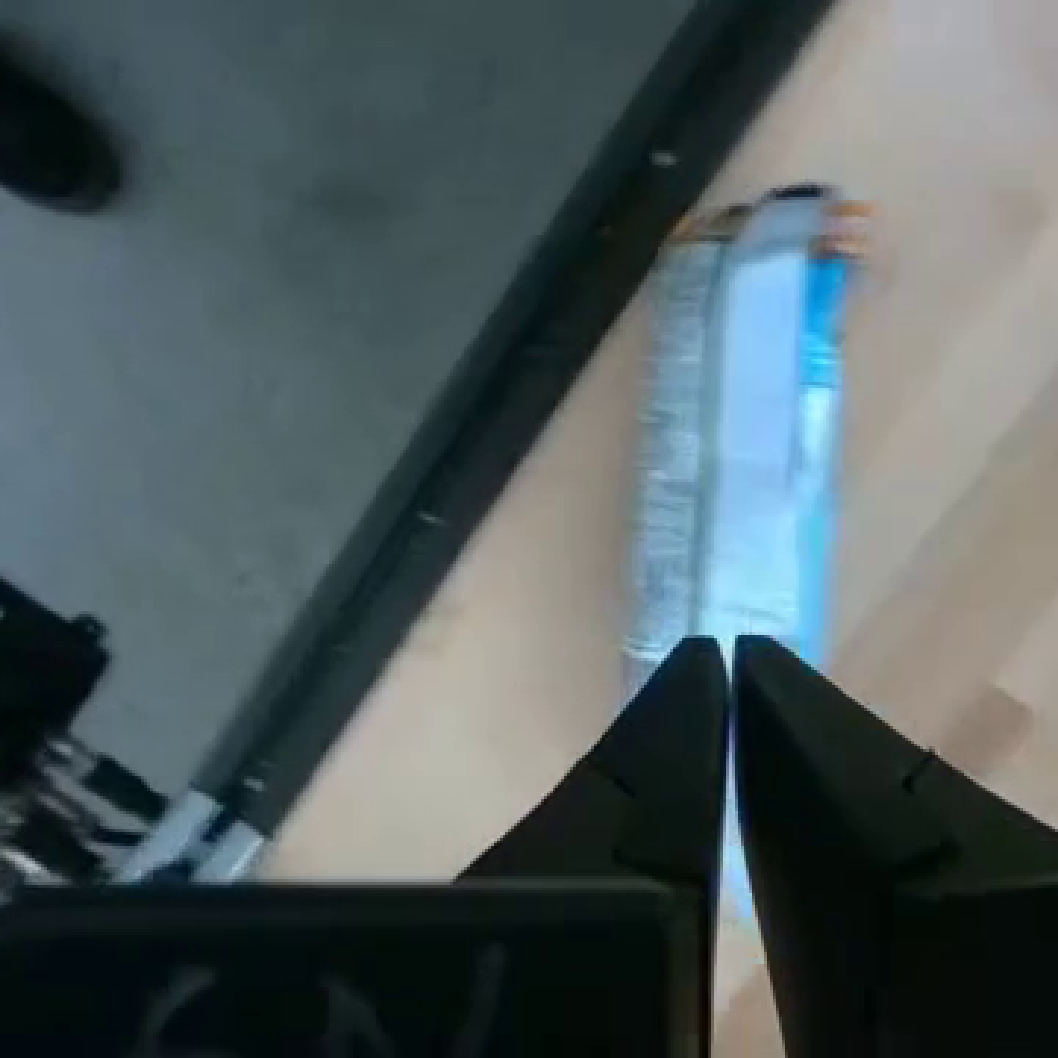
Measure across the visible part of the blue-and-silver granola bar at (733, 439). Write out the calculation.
True size ~ 3.4 cm
Endpoints: (640, 432), (839, 448)
Apparent size = sqrt((839 - 640)**2 + (448 - 432)**2) = 200 px
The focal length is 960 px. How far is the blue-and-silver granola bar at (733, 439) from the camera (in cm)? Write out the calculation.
Depth = focal length * true size / apparent size = 960 * 3.4 / 200 = 16.3 cm
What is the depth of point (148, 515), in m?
1.049
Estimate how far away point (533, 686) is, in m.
0.183
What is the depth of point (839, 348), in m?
0.176
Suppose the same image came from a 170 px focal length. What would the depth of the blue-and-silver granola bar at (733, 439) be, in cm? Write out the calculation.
Depth = focal length * true size / apparent size = 170 * 3.4 / 200 = 2.9 cm
